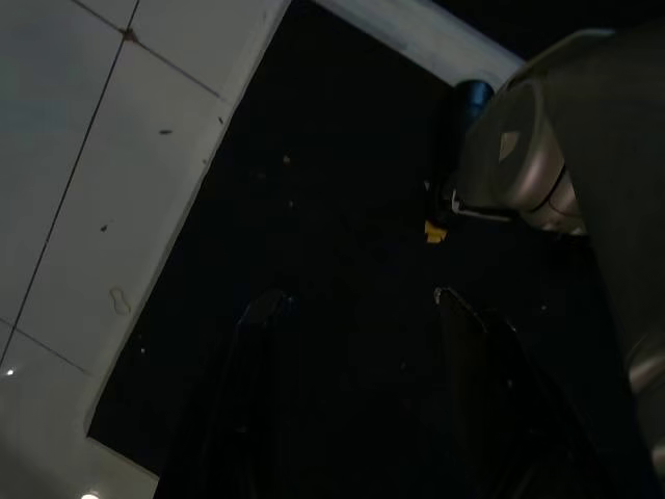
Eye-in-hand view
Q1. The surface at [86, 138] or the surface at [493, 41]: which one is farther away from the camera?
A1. the surface at [86, 138]

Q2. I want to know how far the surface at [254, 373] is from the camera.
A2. about 2.9 inches

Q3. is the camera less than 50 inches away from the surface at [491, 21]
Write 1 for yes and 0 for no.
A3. 1

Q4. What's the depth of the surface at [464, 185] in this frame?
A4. about 14.5 inches

